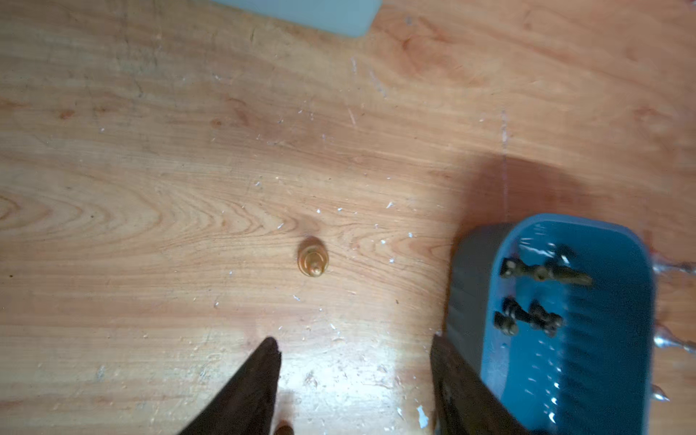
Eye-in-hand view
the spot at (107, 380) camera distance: 17.7 centimeters
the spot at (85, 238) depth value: 17.5 centimeters
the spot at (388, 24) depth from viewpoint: 22.8 centimeters
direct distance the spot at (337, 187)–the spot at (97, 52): 20.0 centimeters
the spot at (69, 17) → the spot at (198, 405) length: 28.6 centimeters
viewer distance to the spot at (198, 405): 18.9 centimeters
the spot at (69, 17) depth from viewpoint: 17.5 centimeters
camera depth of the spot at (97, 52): 17.8 centimeters
